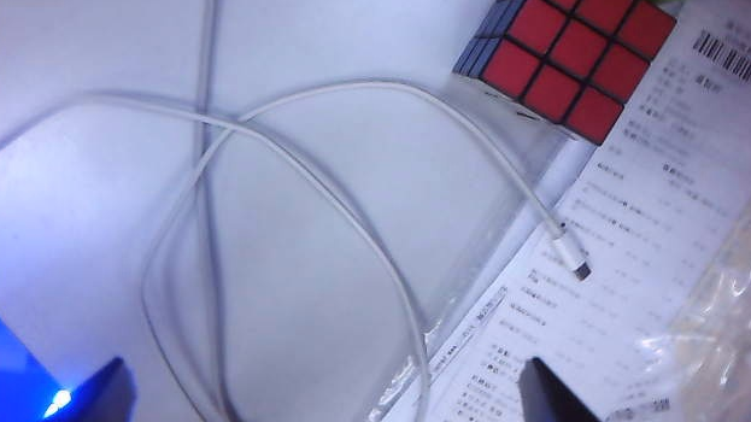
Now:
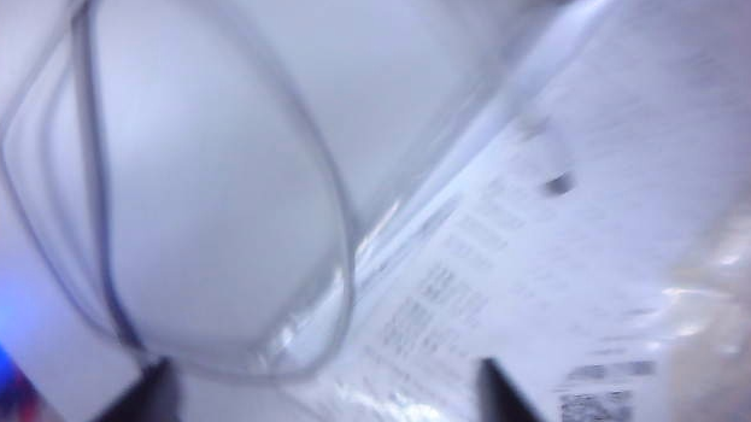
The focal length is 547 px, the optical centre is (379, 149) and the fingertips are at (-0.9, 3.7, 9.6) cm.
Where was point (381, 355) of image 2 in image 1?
out of view
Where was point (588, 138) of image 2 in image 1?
[596, 236]
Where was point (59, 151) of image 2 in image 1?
[181, 287]
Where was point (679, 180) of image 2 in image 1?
[664, 259]
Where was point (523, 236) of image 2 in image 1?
[557, 316]
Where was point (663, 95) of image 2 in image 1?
[644, 199]
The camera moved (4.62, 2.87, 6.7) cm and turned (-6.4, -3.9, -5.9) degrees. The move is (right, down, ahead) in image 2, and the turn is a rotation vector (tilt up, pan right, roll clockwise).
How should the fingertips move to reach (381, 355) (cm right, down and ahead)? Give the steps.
In image 1: out of view, so can't triangulate
Depth by eye ≈ 23.4 cm
Right of the camera = (x - centre x) * depth / focal length = (381 - 379) * 23.4 / 547 = 0.1 cm
Down from the camera = (y - centre y) * depth / focal length = (355 - 149) * 23.4 / 547 = 8.8 cm
Offset = (right, down, depth) - fingertips = (0.1, 8.8, 23.4) - (-0.9, 3.7, 9.6) = (1.0, 5.1, 13.8) cm
Would the fingertips close on that exact spot? no
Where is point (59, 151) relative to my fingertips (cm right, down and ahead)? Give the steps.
In image 1: (181, 287)
Lens distortion: small
Corrected for the turn = (181, 287) rotated by (6.4, 3.9, 5.9) degrees = (216, 203)
Shift in x = 216 - 59 = 157 px
Pixels from centre = 216 - 379 = -163 px
Depth = (focal length * move right - pixels from centre * move ahead) / shift = (547 * 4.62 - (-163) * 6.7) / 157 = (2527.14 - (-1092.1)) / 157 = 3619.24 / 157 = 23.1 cm
Right of the camera = (x - centre x) * depth / focal length = (59 - 379) * 23.1 / 547 = -13.5 cm
Down from the camera = (y - centre y) * depth / focal length = (151 - 149) * 23.1 / 547 = 0.1 cm
Offset = (right, down, depth) - fingertips = (-13.5, 0.1, 23.1) - (-0.9, 3.7, 9.6) = (-12.6, -3.6, 13.5) cm
Would the fingertips close on that exact spot? no
